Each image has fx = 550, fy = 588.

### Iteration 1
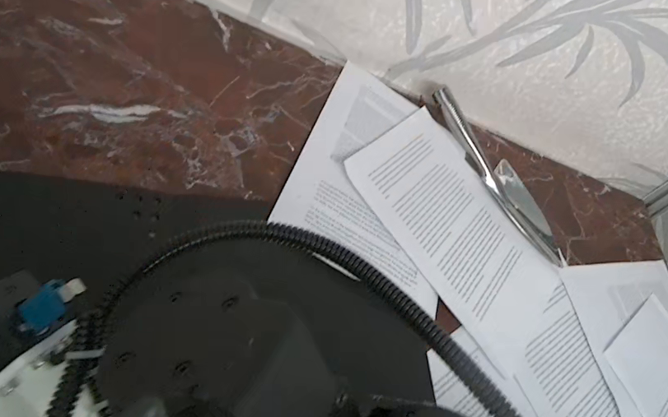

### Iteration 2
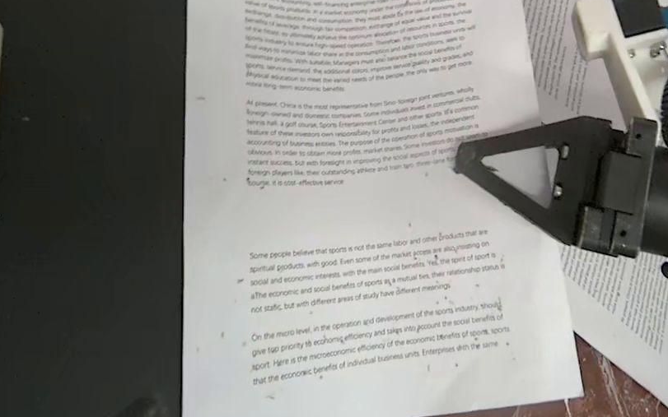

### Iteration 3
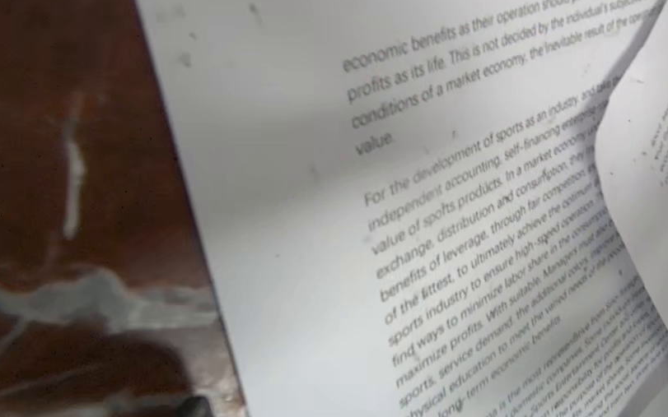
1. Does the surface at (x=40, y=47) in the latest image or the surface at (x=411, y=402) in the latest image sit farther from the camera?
the surface at (x=411, y=402) in the latest image
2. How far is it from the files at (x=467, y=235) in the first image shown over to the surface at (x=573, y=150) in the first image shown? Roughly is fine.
344 mm
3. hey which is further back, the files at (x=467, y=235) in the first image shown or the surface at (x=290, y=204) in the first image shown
the files at (x=467, y=235) in the first image shown
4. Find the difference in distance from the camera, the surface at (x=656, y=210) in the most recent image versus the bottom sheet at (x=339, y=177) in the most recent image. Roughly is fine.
70 mm
